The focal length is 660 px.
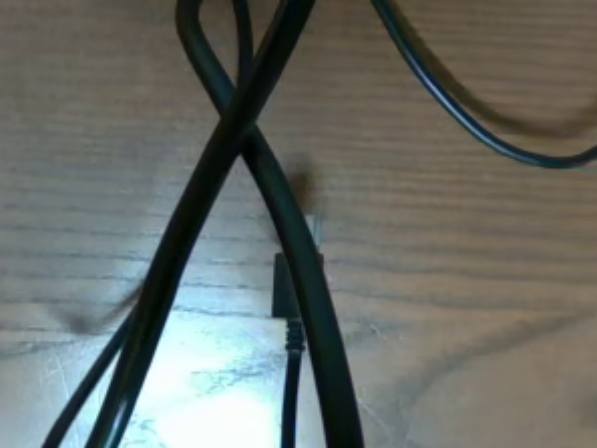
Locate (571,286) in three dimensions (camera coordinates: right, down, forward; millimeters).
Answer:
(110, 25, 255)

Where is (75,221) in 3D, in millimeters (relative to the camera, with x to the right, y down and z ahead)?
(-73, 0, 221)

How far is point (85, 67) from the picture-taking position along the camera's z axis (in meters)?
0.212

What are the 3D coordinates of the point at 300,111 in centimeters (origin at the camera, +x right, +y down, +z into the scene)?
(0.1, -3.8, 22.5)

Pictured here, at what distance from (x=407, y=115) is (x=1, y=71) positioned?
0.430ft

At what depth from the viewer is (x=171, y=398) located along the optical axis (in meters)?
0.239

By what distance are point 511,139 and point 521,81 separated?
0.069 feet

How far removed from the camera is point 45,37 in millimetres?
208

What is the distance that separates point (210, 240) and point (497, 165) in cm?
10.8

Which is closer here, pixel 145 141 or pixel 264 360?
pixel 145 141

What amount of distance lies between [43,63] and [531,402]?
222 mm

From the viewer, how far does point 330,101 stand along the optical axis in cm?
22.6

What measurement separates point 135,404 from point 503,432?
0.492ft

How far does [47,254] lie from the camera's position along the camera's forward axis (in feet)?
0.728

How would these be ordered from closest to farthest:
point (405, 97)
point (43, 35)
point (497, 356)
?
point (43, 35), point (405, 97), point (497, 356)

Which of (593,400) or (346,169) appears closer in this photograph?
(346,169)

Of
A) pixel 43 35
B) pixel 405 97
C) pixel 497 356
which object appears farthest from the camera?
pixel 497 356

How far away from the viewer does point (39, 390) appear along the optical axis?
0.231 metres

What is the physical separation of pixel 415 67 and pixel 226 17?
65 mm

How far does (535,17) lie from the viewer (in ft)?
0.756

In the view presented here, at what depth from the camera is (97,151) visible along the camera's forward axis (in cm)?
21.7

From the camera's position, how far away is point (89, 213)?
22.1cm
